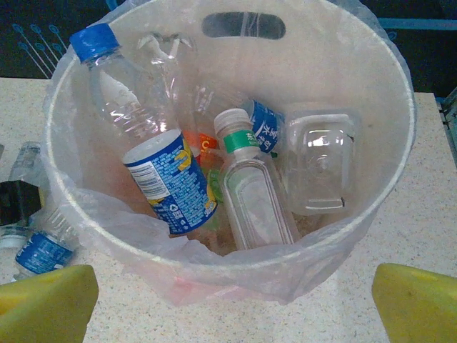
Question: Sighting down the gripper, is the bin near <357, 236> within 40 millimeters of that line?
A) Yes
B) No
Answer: B

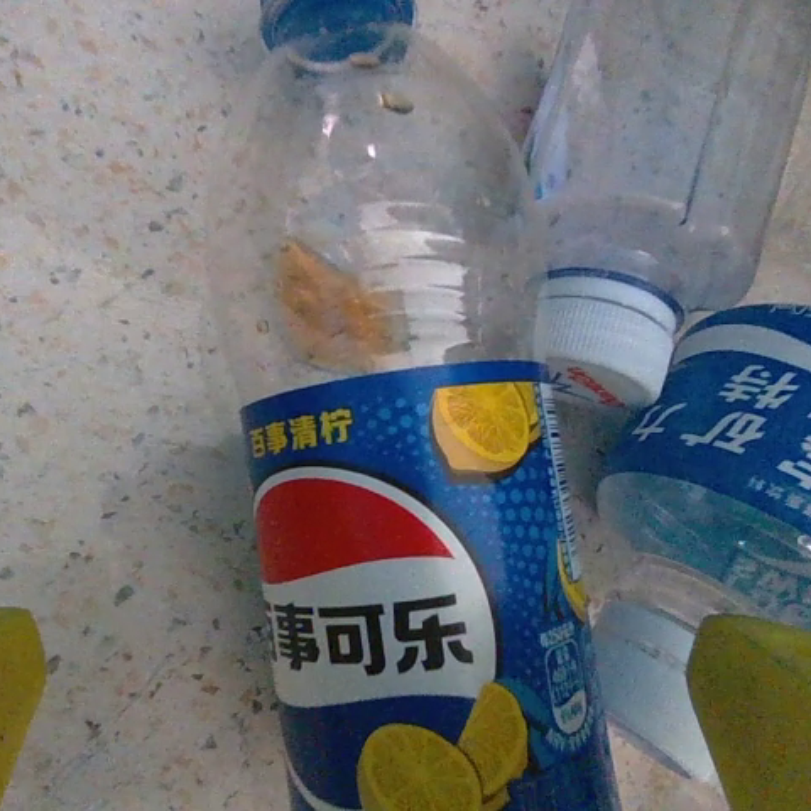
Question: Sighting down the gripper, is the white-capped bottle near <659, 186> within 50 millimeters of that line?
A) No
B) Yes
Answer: A

